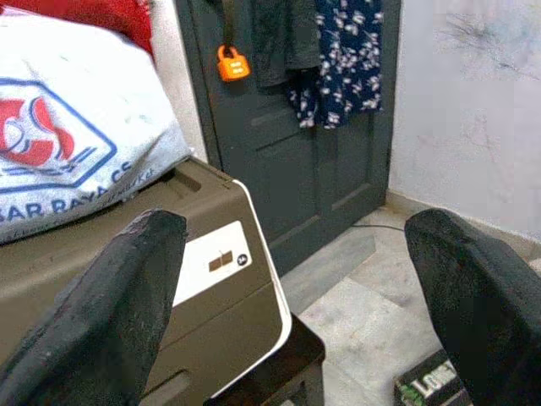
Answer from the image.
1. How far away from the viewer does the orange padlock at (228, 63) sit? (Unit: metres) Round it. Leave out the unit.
0.78
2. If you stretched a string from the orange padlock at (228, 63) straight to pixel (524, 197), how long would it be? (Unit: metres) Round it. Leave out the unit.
0.97
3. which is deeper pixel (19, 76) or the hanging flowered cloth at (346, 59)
hanging flowered cloth at (346, 59)
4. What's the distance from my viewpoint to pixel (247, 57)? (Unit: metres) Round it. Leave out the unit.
0.84
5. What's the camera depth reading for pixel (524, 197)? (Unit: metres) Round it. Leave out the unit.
1.06
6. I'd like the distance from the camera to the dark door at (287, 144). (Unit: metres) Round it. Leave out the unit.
1.01
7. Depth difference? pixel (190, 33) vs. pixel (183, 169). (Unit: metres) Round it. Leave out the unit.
0.32
